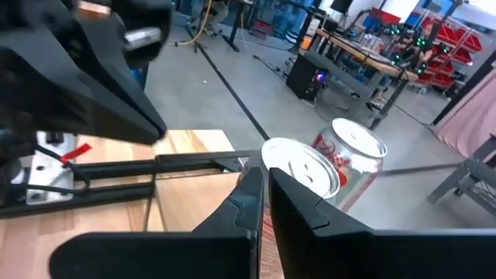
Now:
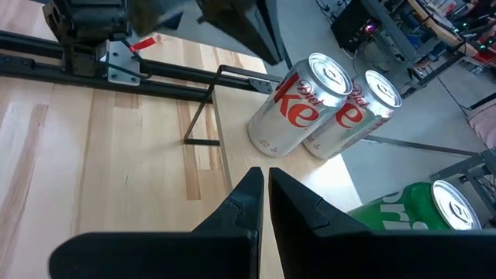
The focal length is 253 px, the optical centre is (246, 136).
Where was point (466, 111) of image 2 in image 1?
[431, 128]
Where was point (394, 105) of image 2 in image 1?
[380, 154]
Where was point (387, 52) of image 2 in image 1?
[342, 93]
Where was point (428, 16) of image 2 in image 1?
[366, 57]
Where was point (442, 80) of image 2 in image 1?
[399, 106]
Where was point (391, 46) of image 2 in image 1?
[344, 88]
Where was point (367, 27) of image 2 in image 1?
[318, 77]
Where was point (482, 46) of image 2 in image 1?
[419, 70]
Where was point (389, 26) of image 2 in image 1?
[336, 72]
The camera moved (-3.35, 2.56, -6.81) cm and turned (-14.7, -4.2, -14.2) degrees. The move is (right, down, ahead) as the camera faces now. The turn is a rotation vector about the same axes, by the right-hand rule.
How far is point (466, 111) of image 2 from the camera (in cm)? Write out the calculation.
Same point in image 1: (431, 128)
Lens distortion: small
Corrected for the turn = (431, 128) rotated by (14.7, 4.2, 14.2) degrees = (469, 112)
Disparity in x = 469 − 466 = 3 px, too small to triangulate
Depth by eye ≈ 372.7 cm
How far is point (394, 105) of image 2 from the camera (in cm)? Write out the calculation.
Same point in image 1: (380, 154)
Lens distortion: small
Corrected for the turn = (380, 154) rotated by (14.7, 4.2, 14.2) degrees = (403, 125)
Disparity in y = 125 − 105 = 20 px
Pixels from centre = 125 − 136 = -11 px
Depth = (focal length × move down − pixels from centre × move ahead) / disparity = (253 × 2.56 − (-11) × (-6.81)) / 20 = (647.68 − 74.91) / 20 = 572.77 / 20 = 28.6 cm
